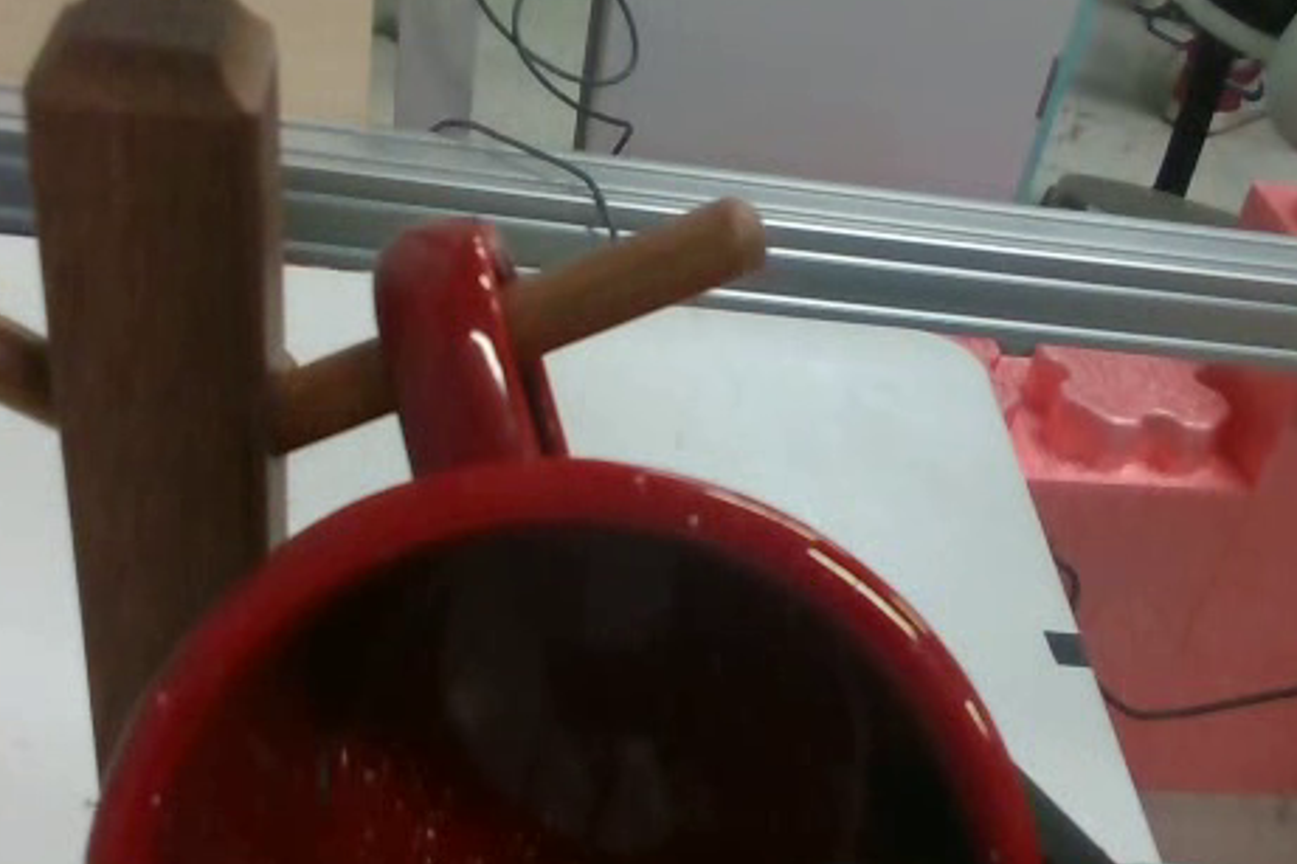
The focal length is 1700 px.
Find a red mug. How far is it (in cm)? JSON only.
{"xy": [541, 710], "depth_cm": 19.3}
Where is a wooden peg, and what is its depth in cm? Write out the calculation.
Location: (153, 119)
Edge pixels: (53, 378), (267, 367)
Size in pixels = √((267 − 53)² + (378 − 367)²) = 214 px
True size ≈ 2.2 cm
Distance from the camera = focal length × true size / size in pixels = 1700 × 2.2 / 214 = 17.5 cm
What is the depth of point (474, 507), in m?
0.148
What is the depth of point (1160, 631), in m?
1.249
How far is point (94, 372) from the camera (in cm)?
18.1
